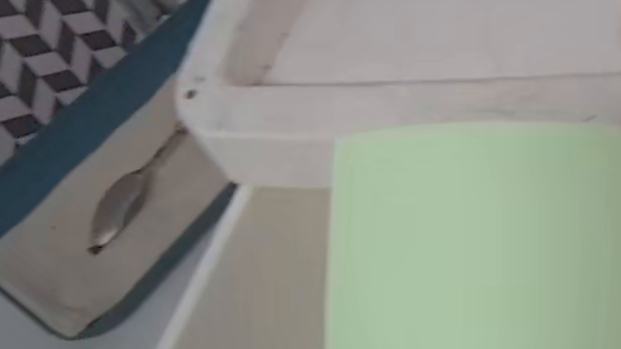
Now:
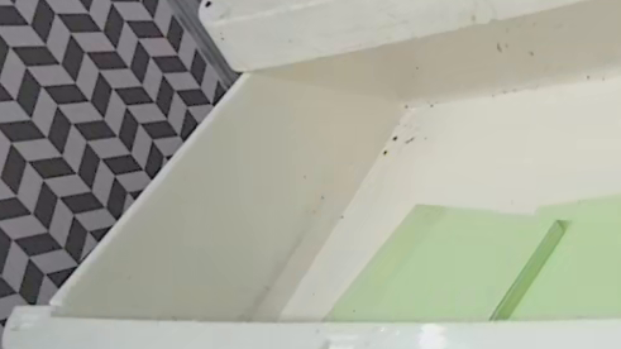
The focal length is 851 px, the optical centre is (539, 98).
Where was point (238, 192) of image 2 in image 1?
[243, 332]
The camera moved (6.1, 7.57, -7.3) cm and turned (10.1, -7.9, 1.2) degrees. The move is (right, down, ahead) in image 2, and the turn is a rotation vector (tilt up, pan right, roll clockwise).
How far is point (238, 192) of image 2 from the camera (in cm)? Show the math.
Match in image 1: (243, 332)
Lens distortion: small, but non-square pixels can throw off triangulation
Depth by eye: about 31.4 cm
